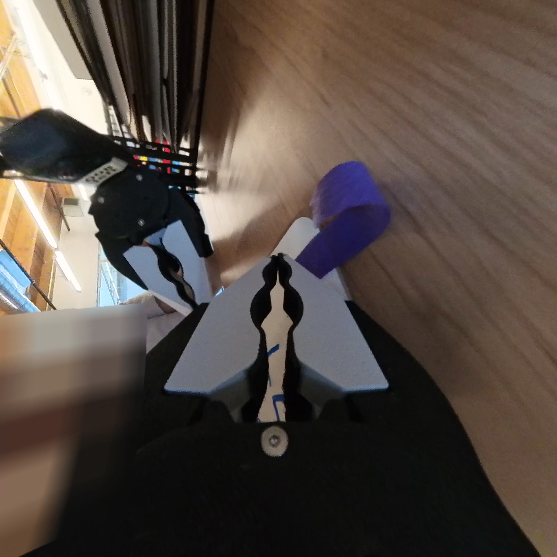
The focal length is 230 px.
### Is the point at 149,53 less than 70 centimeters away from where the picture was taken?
yes

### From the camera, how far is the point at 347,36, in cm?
about 11.5 centimeters

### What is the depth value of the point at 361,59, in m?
about 0.109 meters

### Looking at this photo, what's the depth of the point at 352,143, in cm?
about 11.8 centimeters

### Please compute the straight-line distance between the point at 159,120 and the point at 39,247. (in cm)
about 588.6 centimeters

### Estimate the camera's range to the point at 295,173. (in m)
about 0.163 meters

